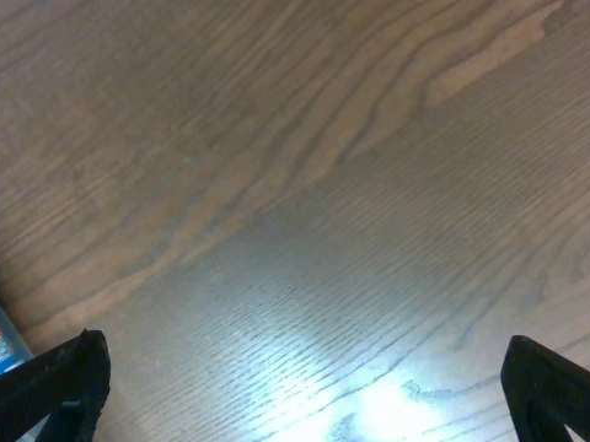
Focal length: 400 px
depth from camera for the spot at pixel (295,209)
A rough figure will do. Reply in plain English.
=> I'd estimate 31 centimetres.
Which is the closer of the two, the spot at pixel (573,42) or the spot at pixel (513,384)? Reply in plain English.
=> Going with the spot at pixel (513,384).
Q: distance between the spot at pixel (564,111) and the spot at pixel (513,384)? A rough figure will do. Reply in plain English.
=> 28 centimetres
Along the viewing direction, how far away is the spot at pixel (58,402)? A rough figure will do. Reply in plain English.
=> Depth: 8 centimetres.
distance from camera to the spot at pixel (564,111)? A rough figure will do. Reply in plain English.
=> The depth is 29 centimetres.
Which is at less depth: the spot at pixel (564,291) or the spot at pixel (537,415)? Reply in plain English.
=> Should be the spot at pixel (537,415).
